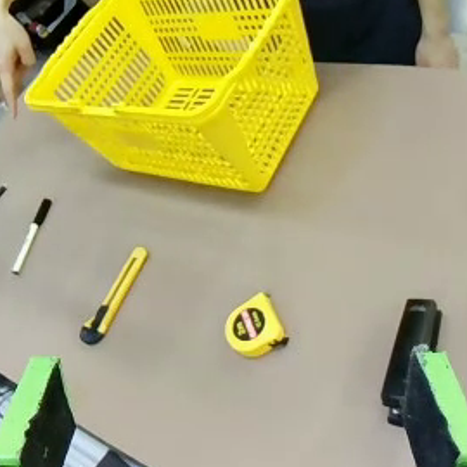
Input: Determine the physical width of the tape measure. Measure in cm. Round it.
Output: 6 cm
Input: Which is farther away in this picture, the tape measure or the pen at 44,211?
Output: the pen
